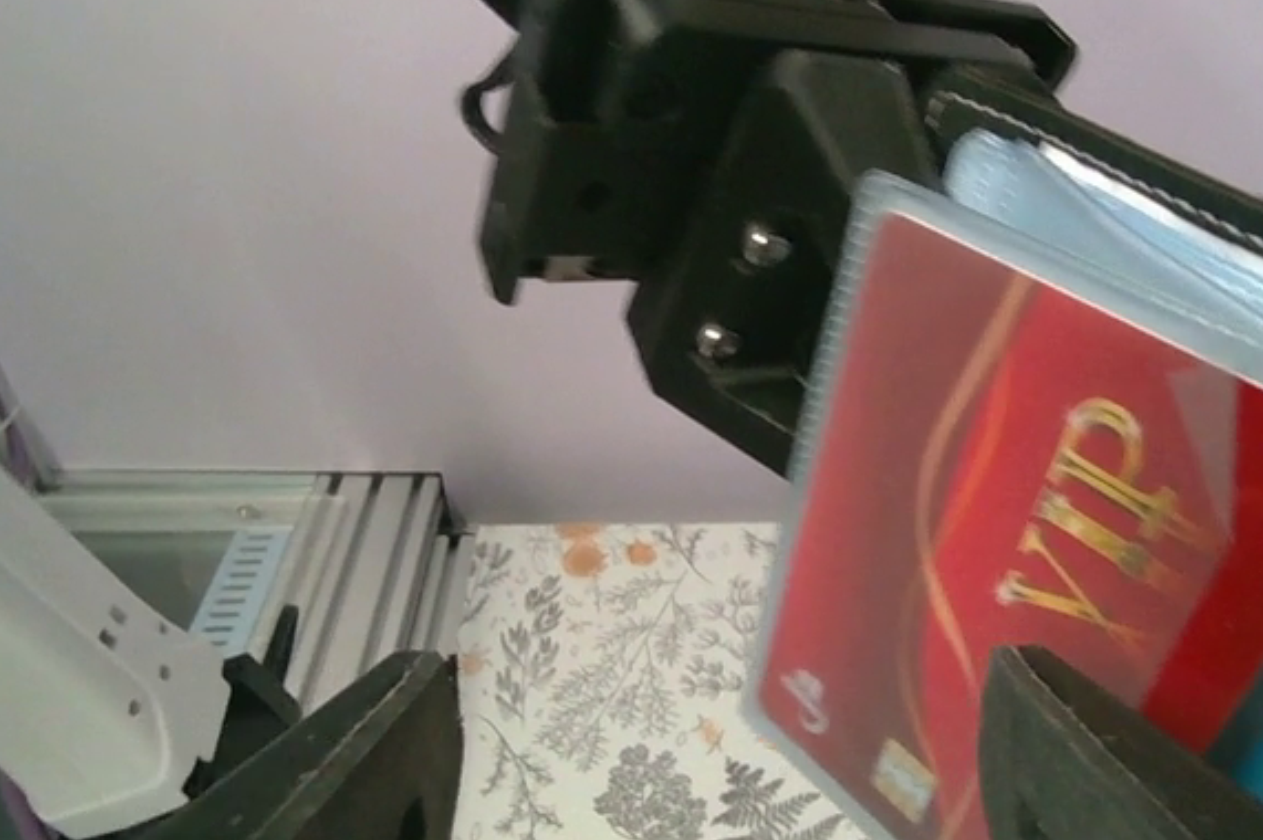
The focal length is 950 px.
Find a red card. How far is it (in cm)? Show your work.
Pixel: (1080, 498)
Edge pixels: (807, 490), (1240, 699)
Size in the image = √((1240 - 807)² + (699 - 490)²) = 481 px
Physical size ≈ 4.9 cm
Distance from the camera = focal length · physical size / size in the image = 950 · 4.9 / 481 = 9.7 cm
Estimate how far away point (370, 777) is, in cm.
6.7
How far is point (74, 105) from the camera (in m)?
0.532
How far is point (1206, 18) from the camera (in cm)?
52.7
